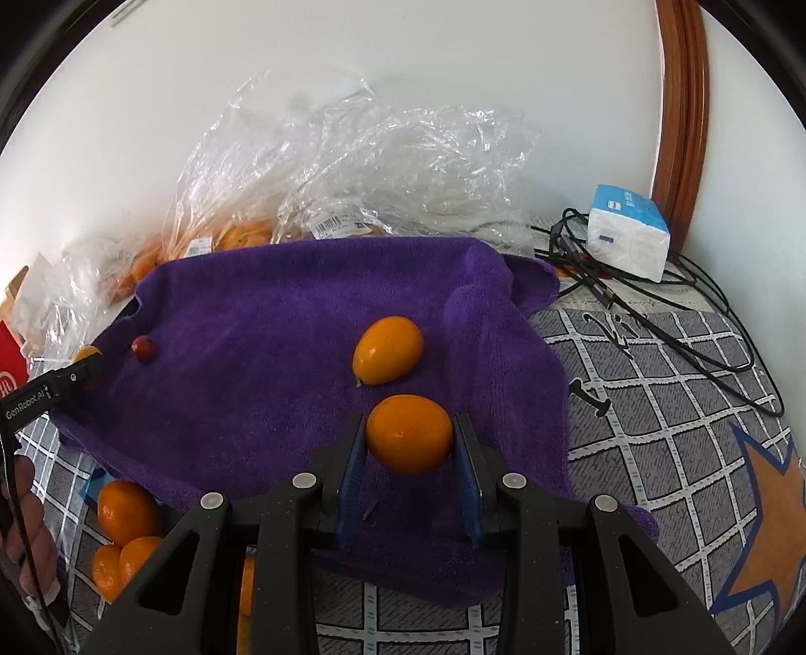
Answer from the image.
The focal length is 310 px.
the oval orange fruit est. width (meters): 0.041
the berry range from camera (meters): 0.186
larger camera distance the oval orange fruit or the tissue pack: tissue pack
